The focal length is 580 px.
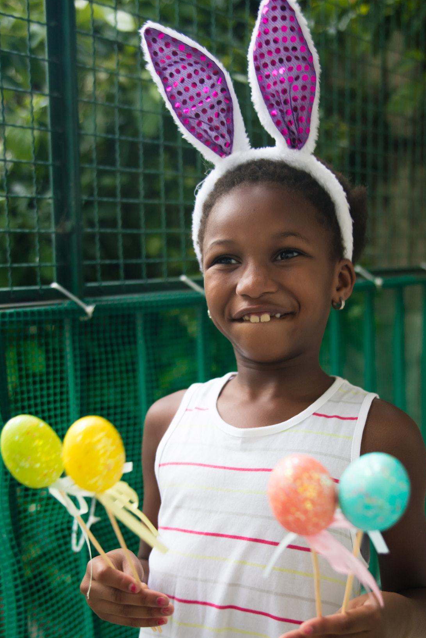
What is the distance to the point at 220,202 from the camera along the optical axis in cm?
105

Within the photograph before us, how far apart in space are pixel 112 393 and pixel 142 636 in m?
0.61

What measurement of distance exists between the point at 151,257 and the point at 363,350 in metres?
0.92

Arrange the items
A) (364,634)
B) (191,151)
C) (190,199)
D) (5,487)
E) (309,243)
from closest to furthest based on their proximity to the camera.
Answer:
(364,634), (309,243), (5,487), (191,151), (190,199)

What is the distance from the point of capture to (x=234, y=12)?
2156 mm

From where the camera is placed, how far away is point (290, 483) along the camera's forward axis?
28.0 inches

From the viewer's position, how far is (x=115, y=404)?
1536 mm

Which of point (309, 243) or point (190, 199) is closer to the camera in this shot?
point (309, 243)

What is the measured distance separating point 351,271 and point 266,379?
26 centimetres

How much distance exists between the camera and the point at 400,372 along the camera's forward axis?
225cm

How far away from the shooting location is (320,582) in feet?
3.11

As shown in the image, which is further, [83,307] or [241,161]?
[83,307]

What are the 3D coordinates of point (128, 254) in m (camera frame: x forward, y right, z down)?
(2.44, -0.35, -0.27)

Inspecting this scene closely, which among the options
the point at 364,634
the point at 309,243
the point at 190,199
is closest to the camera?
the point at 364,634

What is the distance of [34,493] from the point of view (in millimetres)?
1375

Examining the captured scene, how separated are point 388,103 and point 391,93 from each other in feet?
0.14

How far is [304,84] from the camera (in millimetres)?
1010

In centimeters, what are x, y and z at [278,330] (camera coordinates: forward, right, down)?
(98, 11, 2)

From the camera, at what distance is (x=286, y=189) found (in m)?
1.01

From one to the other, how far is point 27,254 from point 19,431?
1512mm

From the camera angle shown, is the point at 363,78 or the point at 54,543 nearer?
the point at 54,543

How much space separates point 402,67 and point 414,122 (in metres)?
0.24

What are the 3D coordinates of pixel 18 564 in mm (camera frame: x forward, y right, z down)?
(1302, -440, 556)
